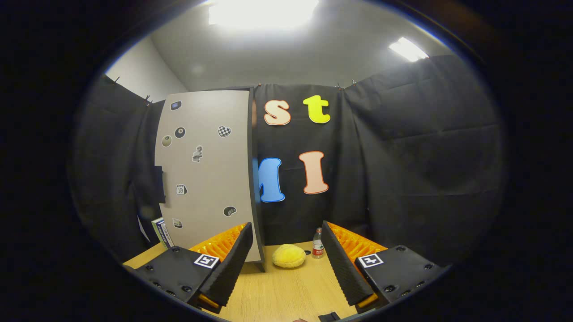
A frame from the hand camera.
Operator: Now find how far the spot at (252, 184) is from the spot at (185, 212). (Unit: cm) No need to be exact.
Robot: Around 26 cm, point to point.
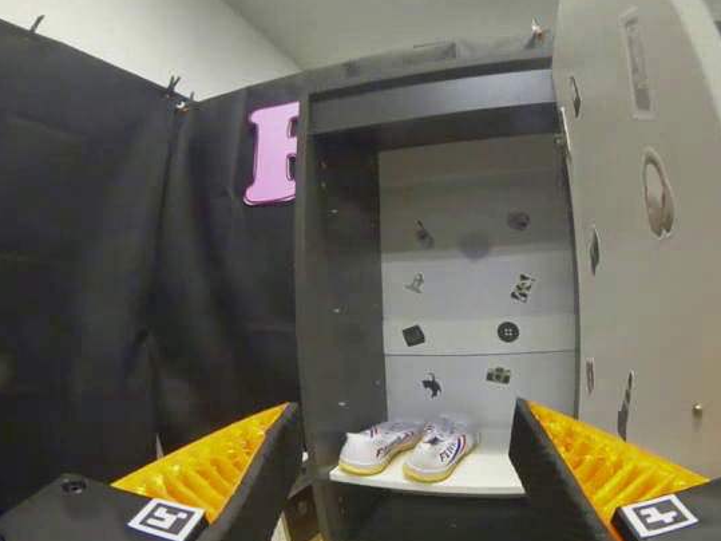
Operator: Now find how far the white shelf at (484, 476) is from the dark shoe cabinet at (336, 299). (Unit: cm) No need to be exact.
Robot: Around 35 cm, point to point.
